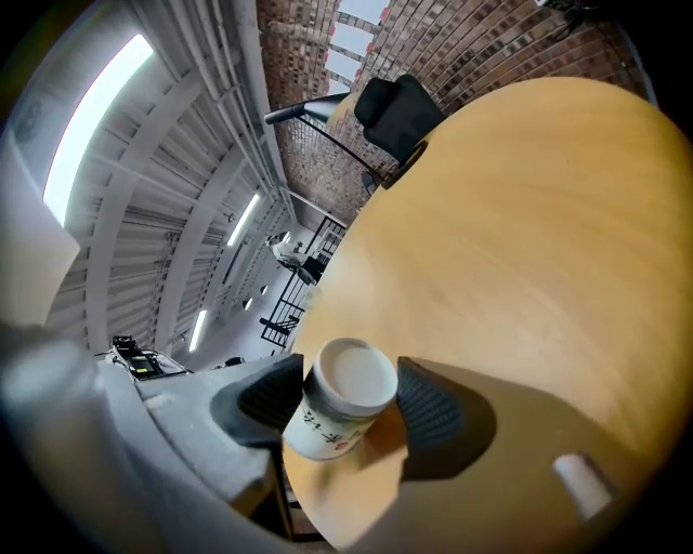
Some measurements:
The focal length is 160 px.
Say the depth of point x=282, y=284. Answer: 4.74 m
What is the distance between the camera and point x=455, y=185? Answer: 0.19 m
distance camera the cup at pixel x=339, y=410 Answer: 0.07 m
